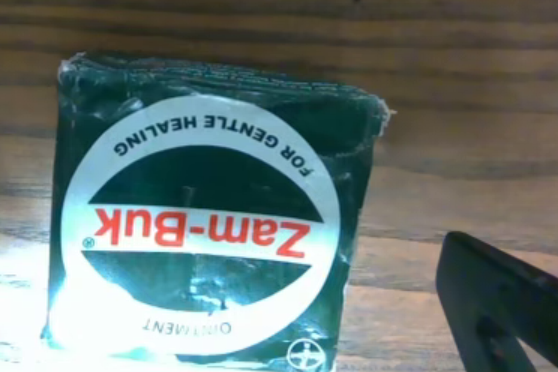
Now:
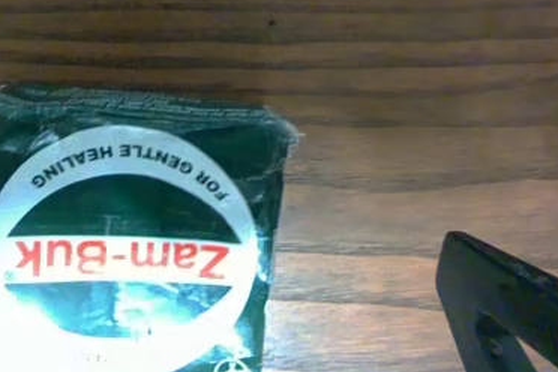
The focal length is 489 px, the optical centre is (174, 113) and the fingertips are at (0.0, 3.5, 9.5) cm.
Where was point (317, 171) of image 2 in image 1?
[394, 153]
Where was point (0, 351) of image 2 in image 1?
[73, 318]
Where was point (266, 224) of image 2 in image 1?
[351, 203]
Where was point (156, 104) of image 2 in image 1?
[243, 75]
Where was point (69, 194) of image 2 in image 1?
[151, 163]
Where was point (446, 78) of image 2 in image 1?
[540, 62]
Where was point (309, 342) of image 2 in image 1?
[376, 329]
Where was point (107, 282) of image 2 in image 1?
[184, 255]
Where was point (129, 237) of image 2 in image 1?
[209, 210]
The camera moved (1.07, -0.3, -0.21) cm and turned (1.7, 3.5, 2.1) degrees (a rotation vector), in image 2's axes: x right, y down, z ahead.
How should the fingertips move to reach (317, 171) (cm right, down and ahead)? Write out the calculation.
Match in image 1: (394, 153)
Lens distortion: small
Without the rotation = (394, 153) rotated by (-1.7, -3.5, -2.1) degrees = (361, 159)
Disparity in x = 361 − 317 = 44 px
Pixels from centre = 361 − 174 = 187 px
Depth = (focal length × move right − pixels from centre × move ahead) ÷ disparity = (489 × 1.07 − 187 × (-0.21)) ÷ 44 = (523.23 − (-39.27)) ÷ 44 = 562.5 ÷ 44 = 12.8 cm
Right of the camera = (x − centre x) × depth ÷ focal length = (317 − 174) × 12.8 ÷ 489 = 3.7 cm
Down from the camera = (y − centre y) × depth ÷ focal length = (171 − 113) × 12.8 ÷ 489 = 1.5 cm
From the fingertips = (right, down, depth) − fingertips = (3.7, 1.5, 12.8) − (0.0, 3.5, 9.5) = (3.7, -2.0, 3.3) cm
Between the fingers? no
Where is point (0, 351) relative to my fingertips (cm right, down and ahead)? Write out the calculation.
Match in image 1: (73, 318)
Lens distortion: small
Without the rotation = (73, 318) rotated by (-1.7, -3.5, -2.1) degrees = (48, 343)
Disparity in x = 48 − 0 = 48 px
Pixels from centre = 48 − 174 = -126 px
Depth = (focal length × move right − pixels from centre × move ahead) ÷ disparity = (489 × 1.07 − (-126) × (-0.21)) ÷ 48 = (523.23 − 26.46) ÷ 48 = 496.77 ÷ 48 = 10.3 cm
Right of the camera = (x − centre x) × depth ÷ focal length = (0 − 174) × 10.3 ÷ 489 = -3.7 cm
Down from the camera = (y − centre y) × depth ÷ focal length = (351 − 113) × 10.3 ÷ 489 = 5.0 cm
From the fingertips = (right, down, depth) − fingertips = (-3.7, 5.0, 10.3) − (0.0, 3.5, 9.5) = (-3.7, 1.5, 0.8) cm
Between the fingers? no
